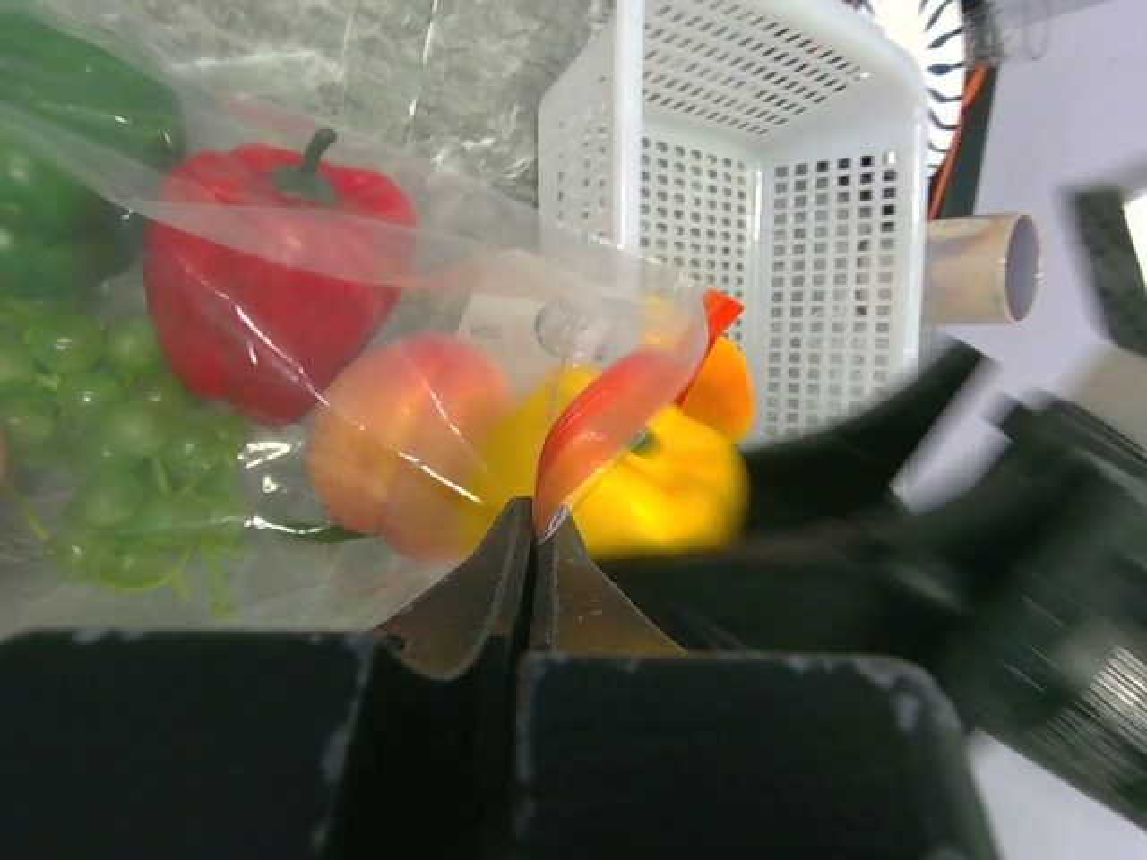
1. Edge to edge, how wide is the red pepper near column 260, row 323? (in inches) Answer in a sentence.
It's about 3.3 in across.
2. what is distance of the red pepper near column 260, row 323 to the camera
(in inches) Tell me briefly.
Looks like 8.8 in.
